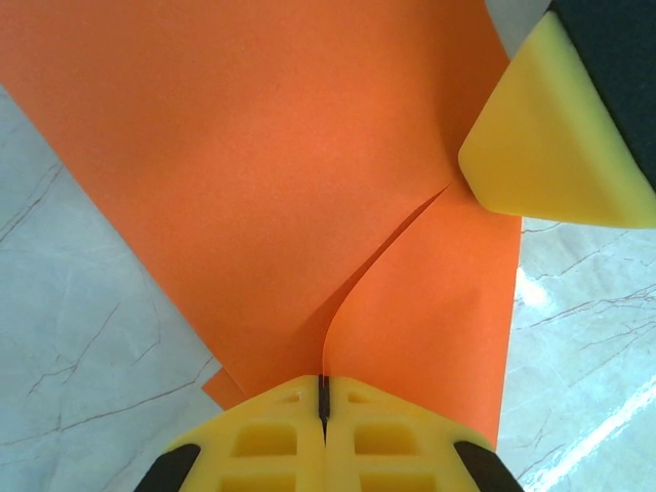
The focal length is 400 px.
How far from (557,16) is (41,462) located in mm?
128

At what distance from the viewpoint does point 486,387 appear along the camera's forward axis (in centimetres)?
10.0

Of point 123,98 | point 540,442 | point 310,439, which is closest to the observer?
point 310,439

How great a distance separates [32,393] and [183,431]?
3.4 cm

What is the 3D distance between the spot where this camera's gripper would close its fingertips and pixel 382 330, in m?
0.021

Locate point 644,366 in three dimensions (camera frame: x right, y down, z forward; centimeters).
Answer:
(8.7, 3.2, 10.7)

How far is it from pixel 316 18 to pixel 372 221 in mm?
47

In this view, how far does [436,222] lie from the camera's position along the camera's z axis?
95mm

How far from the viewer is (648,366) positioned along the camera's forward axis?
10.7 centimetres

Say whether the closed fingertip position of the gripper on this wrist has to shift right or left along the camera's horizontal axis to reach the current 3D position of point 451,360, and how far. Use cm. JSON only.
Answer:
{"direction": "right", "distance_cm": 3.1}

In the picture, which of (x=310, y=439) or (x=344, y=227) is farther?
(x=344, y=227)

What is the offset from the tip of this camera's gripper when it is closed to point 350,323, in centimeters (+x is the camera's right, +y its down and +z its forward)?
(0.6, -1.7, 0.1)

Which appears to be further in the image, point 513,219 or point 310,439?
point 513,219

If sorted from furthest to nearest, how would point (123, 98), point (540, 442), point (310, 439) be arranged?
point (540, 442) > point (123, 98) > point (310, 439)

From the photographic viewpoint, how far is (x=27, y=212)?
84mm

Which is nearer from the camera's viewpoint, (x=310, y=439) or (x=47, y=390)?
(x=310, y=439)

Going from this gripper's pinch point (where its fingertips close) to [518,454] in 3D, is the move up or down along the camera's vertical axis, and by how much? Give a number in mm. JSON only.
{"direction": "down", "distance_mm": 19}

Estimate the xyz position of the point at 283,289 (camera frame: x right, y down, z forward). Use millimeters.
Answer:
(-9, 10, 91)

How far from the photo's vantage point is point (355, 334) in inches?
3.70

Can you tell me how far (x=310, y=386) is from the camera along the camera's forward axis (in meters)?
0.082

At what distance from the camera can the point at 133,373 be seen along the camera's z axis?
89mm

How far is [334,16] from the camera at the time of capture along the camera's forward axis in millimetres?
88

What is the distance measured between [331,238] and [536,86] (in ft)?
0.161

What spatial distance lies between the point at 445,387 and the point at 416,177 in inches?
2.03

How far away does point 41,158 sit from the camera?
0.084 metres

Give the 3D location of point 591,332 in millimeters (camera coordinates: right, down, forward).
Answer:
(71, 22, 104)
